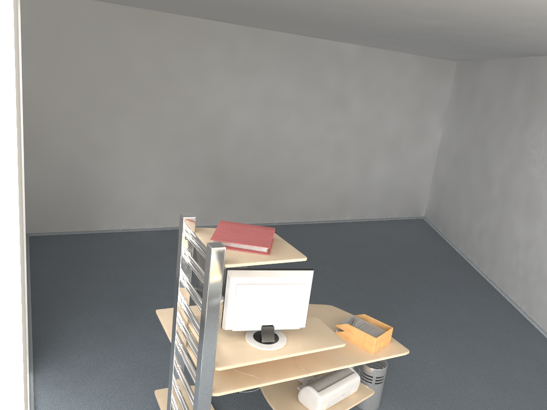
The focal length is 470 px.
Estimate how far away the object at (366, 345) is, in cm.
323.0
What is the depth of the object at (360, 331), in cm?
321.5
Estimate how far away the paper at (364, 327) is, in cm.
322.0
